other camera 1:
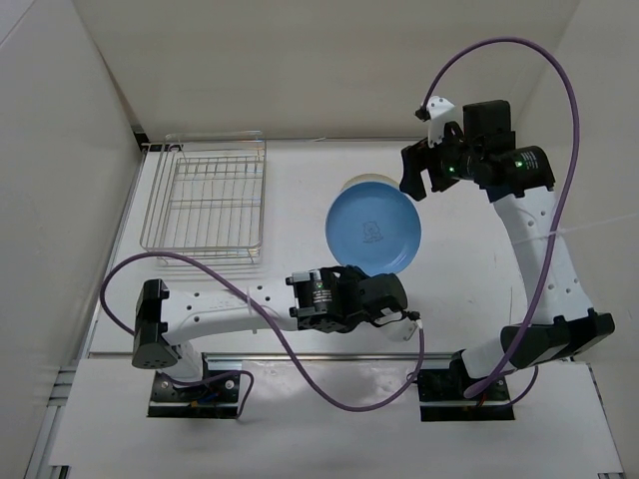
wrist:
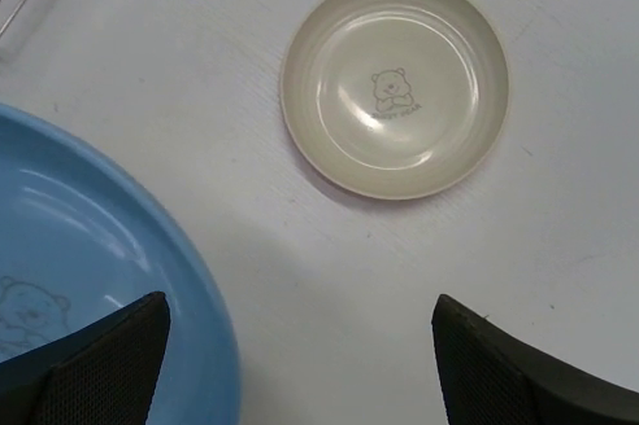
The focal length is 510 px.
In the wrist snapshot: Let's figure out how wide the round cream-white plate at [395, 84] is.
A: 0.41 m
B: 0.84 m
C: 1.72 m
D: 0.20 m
D: 0.20 m
